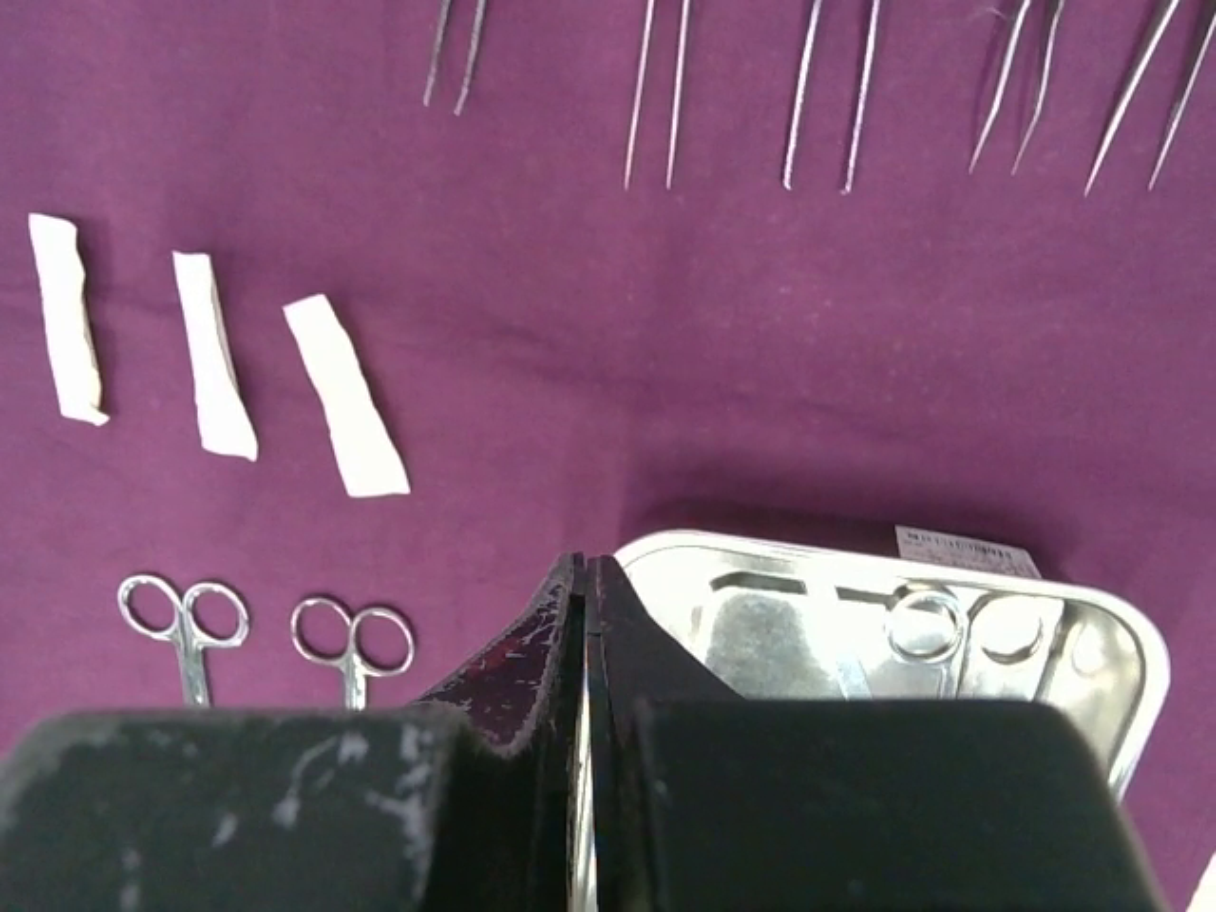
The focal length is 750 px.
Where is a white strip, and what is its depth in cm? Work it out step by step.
Position in the image: (369, 464)
Opposite edges: (311, 296), (380, 494)
Span in pixels = sqrt((380 - 311)**2 + (494 - 296)**2) = 210 px
Actual span ~ 6.9 cm
Depth = focal length * actual span / span in pixels = 750 * 6.9 / 210 = 24.6 cm
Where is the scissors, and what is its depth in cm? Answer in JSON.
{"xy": [183, 631], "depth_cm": 29.0}
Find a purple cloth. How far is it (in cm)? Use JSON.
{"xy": [943, 350], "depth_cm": 21.9}
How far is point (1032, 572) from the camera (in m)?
0.216
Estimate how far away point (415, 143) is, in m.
0.219
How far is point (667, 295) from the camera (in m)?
0.224
